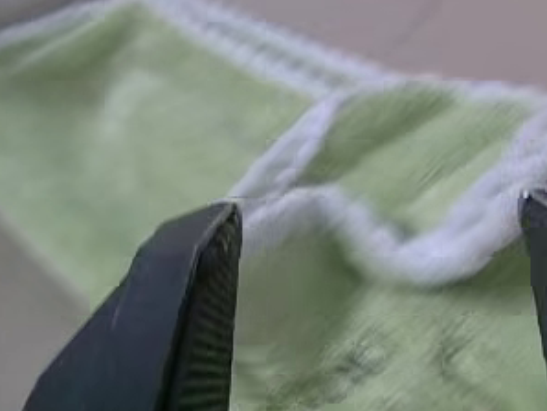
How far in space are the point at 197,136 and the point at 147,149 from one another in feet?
0.063

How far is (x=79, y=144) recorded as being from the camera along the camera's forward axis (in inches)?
10.22

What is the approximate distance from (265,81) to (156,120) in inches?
1.65

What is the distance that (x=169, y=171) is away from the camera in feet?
0.774

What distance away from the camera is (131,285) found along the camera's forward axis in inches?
2.96

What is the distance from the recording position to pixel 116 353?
0.221 ft

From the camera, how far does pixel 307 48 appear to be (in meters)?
0.242

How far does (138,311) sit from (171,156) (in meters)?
0.171

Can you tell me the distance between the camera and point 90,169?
25.0cm

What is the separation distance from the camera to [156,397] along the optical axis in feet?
0.206

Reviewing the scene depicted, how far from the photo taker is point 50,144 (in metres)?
0.263

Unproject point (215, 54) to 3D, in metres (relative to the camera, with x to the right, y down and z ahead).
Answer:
(-0.020, -0.053, 0.253)

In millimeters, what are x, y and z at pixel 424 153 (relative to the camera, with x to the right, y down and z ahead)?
(36, -13, 172)
